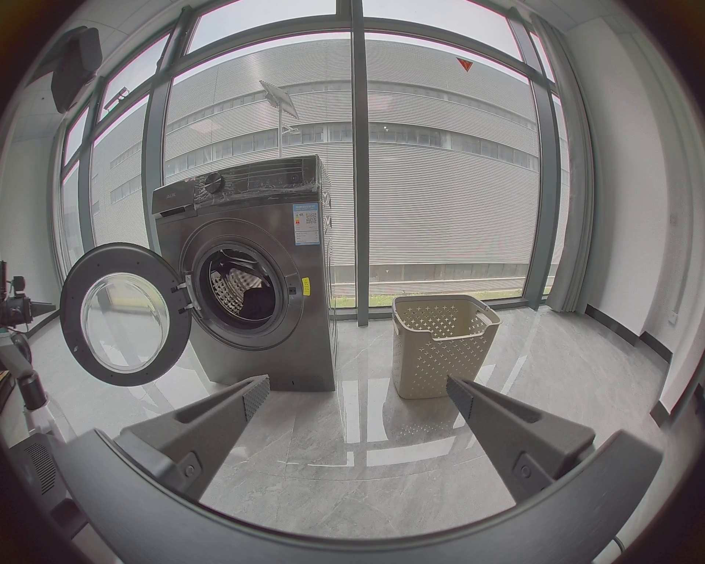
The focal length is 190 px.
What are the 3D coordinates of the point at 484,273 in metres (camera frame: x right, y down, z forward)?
(0.965, -0.059, 1.232)

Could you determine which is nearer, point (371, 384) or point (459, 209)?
point (371, 384)

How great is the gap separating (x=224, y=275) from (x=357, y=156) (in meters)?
0.804

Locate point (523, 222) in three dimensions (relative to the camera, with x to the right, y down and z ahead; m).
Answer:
(1.274, -0.441, 1.091)

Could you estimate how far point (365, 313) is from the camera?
115.4 centimetres

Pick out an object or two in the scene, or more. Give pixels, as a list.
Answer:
- drum (246,289)

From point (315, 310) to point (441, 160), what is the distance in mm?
1076

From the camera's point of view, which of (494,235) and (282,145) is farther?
(494,235)

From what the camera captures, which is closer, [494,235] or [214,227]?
[214,227]

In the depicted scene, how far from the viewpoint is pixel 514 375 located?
0.682 metres

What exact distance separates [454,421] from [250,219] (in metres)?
0.933

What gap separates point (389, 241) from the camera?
1.106m

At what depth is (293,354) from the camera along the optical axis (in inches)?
24.41

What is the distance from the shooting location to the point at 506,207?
41.27 inches

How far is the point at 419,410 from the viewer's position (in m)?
0.608

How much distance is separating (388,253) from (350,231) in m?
0.260

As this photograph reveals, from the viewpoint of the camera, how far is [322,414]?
613 millimetres

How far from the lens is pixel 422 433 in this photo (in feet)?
1.705
